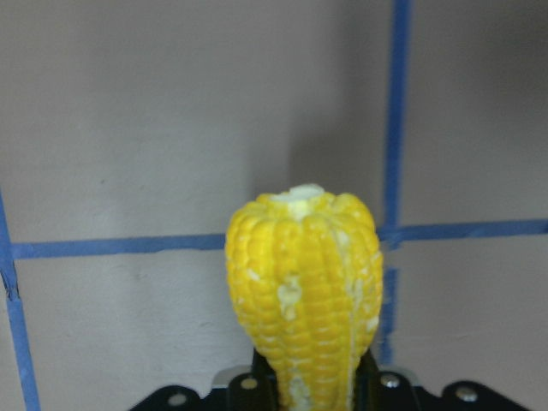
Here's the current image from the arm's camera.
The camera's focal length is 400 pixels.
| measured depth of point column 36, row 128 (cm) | 25 |
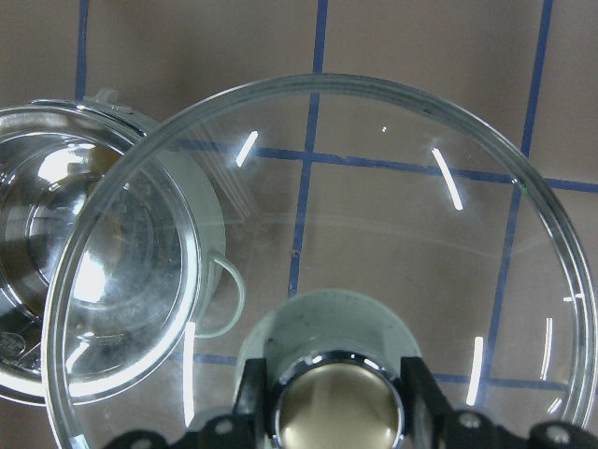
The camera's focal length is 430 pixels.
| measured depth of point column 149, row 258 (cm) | 33 |
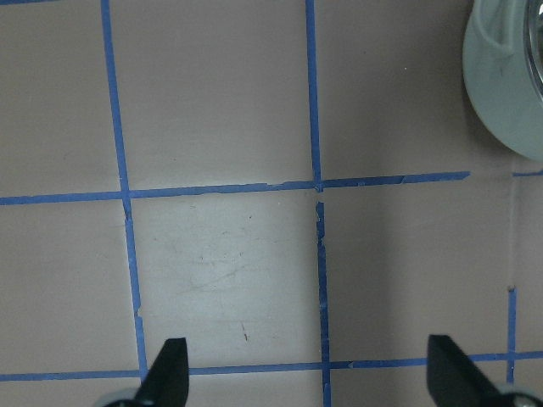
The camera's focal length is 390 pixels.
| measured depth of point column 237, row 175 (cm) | 48 |
